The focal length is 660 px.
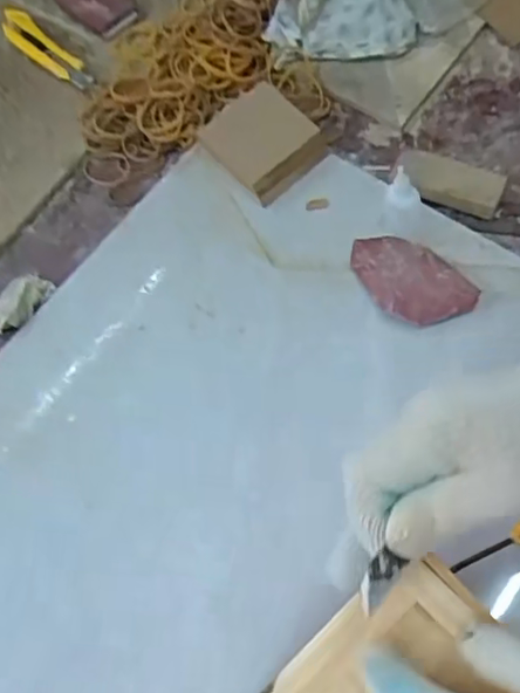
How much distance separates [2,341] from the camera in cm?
76.4

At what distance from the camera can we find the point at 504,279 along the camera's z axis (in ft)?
2.141

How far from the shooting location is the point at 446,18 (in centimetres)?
81.9

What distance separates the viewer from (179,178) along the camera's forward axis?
79.8cm

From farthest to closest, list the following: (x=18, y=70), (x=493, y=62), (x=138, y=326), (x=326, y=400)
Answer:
(x=18, y=70) → (x=493, y=62) → (x=138, y=326) → (x=326, y=400)

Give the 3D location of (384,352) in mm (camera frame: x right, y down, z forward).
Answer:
(125, 9, 647)

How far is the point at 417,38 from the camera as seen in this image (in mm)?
823

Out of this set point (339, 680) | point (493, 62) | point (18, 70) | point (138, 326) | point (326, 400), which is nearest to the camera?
point (339, 680)

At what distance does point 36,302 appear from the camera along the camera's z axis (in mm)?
768

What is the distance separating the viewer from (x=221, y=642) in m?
0.552

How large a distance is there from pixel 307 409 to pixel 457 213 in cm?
26.8

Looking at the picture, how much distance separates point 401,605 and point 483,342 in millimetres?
367

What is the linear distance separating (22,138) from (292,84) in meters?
0.314

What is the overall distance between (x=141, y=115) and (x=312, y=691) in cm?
70.1

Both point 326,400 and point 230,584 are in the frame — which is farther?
point 326,400

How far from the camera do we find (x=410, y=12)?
835 millimetres

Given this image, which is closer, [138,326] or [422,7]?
[138,326]

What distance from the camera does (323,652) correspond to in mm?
310

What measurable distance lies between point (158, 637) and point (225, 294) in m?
0.342

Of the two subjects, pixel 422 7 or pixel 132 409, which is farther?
pixel 422 7

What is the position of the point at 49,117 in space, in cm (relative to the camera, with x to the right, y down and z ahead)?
(-22.6, -24.6, 87.2)

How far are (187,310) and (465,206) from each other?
0.307 meters

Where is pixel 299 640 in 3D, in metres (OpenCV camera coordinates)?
(0.033, 0.254, 0.535)
